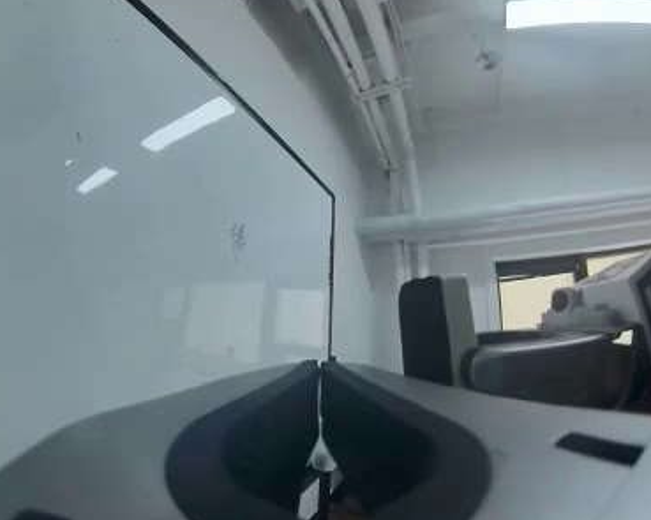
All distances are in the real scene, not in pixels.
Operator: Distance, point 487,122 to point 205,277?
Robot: 313 cm
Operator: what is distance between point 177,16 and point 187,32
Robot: 7 cm
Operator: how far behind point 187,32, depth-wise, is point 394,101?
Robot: 108 cm
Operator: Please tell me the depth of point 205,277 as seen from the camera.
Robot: 43 cm
